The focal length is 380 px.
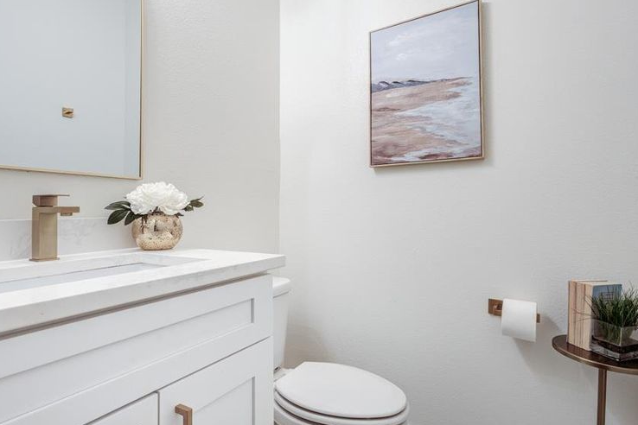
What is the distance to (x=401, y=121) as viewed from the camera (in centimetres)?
157

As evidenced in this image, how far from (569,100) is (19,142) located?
1.64m

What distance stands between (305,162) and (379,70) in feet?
1.76

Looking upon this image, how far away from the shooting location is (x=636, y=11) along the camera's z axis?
1.17 meters

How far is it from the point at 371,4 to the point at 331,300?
134 cm

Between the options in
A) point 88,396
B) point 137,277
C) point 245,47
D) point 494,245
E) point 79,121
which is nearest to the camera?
point 88,396

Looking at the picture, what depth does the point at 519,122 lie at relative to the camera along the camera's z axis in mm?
1362

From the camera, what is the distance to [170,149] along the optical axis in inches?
53.5

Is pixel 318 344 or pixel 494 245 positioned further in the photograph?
pixel 318 344

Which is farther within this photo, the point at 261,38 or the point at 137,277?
the point at 261,38

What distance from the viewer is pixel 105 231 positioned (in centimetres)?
114

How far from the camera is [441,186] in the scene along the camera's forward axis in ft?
4.96

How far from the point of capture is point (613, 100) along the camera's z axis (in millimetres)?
1209

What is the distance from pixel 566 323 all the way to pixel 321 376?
0.85m

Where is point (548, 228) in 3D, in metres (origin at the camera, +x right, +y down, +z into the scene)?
(0.78, 0.05, 1.32)

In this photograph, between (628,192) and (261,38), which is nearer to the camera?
(628,192)

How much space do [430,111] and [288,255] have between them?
94 cm

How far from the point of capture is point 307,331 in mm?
1864

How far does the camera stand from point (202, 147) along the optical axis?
4.85 ft

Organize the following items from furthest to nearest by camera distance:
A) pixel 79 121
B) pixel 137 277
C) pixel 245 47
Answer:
pixel 245 47 → pixel 79 121 → pixel 137 277

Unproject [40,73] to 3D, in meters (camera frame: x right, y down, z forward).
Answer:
(-0.75, -0.37, 1.00)

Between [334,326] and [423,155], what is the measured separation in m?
0.86

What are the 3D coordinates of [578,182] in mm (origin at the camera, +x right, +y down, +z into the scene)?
(848, -99, 1267)
